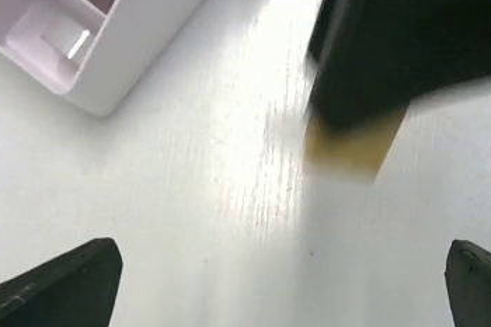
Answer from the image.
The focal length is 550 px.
How long is a straight line from the fingertips to the white slanted-box desk organizer seen at (149, 3)? Use a full sentence. -> The white slanted-box desk organizer seen at (149, 3) lies roughly 214 mm from the fingertips.
